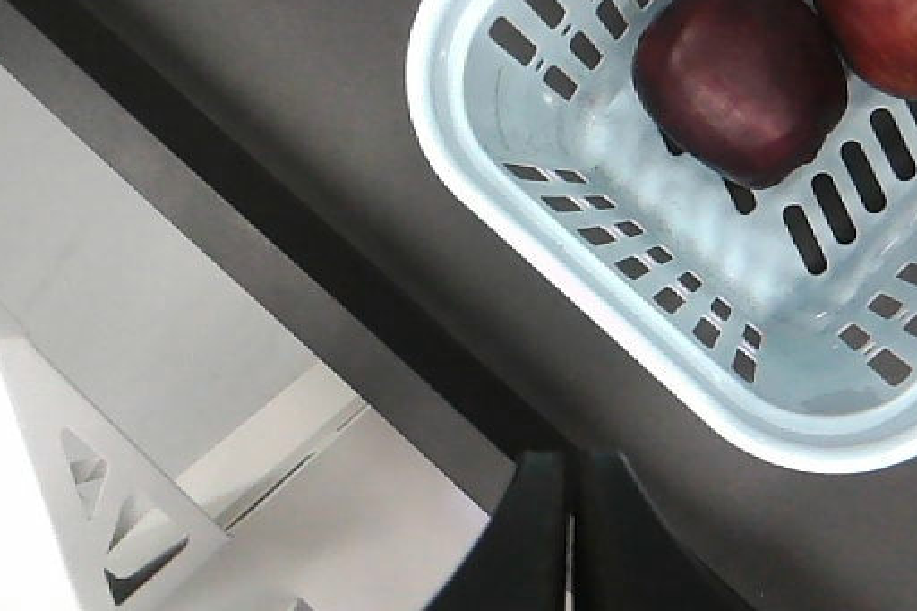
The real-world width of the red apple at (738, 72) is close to 7.9 cm.
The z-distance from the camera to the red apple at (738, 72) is 33.2 cm.
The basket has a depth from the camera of 37.9 cm.
